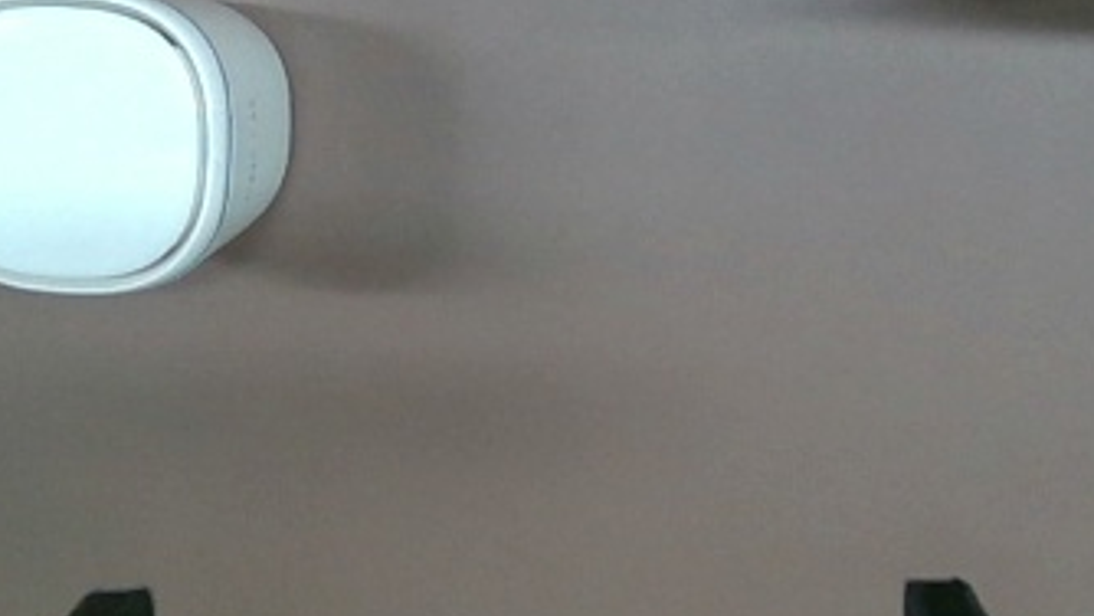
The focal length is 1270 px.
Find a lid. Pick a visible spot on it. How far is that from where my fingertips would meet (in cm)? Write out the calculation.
Where the fingertips would meet: pixel (544, 574), depth: about 15.5 cm
Lid: pixel (60, 106), depth: about 52.4 cm
Forward = object depth - fingertip depth = 52.4 - 15.5 = 36.9 cm
Right of the fingertips: about -22.5 cm
Down from the fingertips: about -6.7 cm
Distance = sqrt(forward^2 + right^2 + down^2) = sqrt(36.9^2 + (-22.5)^2 + (-6.7)^2) = 43.7 cm
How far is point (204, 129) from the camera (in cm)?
52.7
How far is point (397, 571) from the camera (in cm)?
68.5
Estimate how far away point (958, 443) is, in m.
0.672
